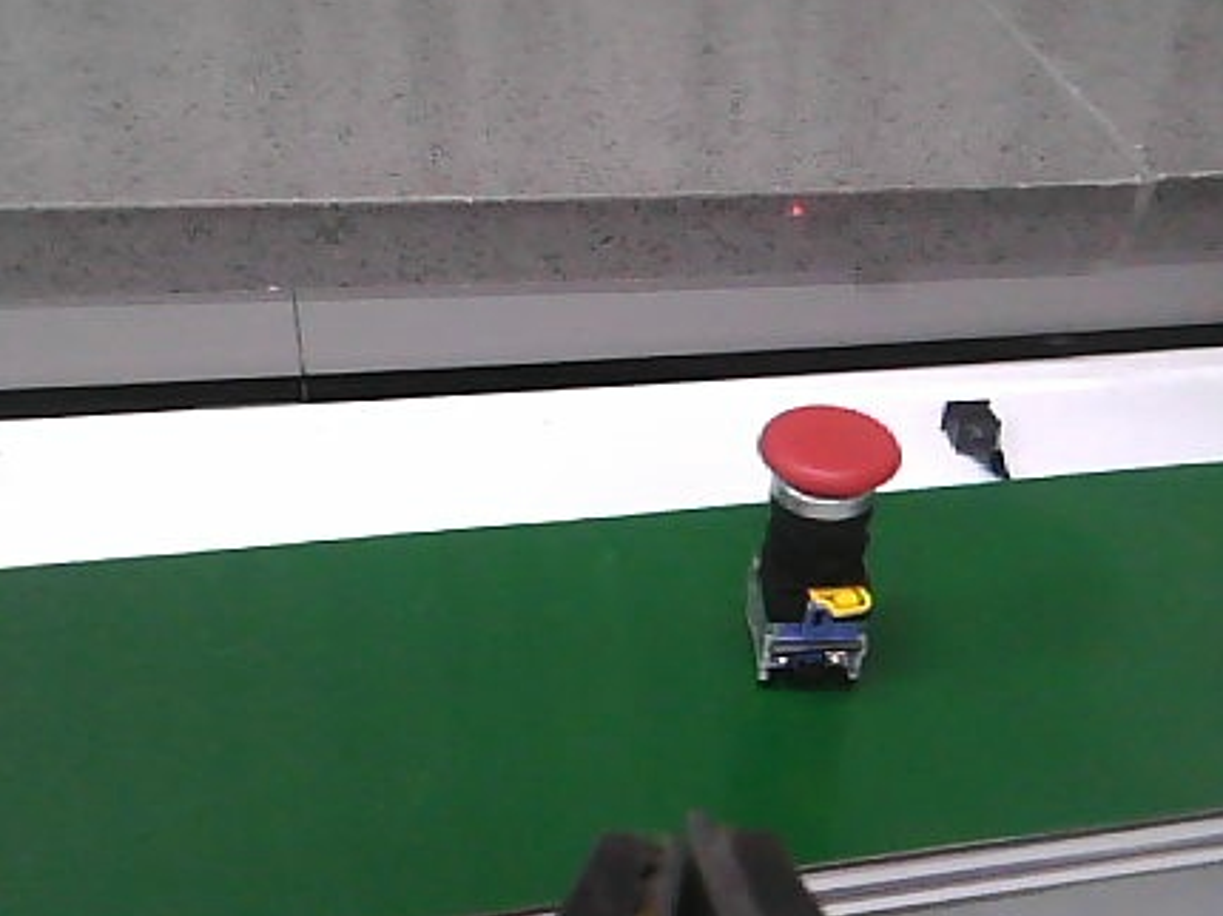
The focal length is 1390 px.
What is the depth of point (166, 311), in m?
0.578
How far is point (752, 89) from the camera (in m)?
0.664
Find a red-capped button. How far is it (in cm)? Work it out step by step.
Pixel: (829, 453)
Opposite edges: (760, 452), (900, 452)
Size in the image = 900 - 760 = 140 px
Physical size ~ 3.7 cm
Depth = focal length * physical size / size in the image = 1390 * 3.7 / 140 = 36.7 cm
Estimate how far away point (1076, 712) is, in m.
0.405
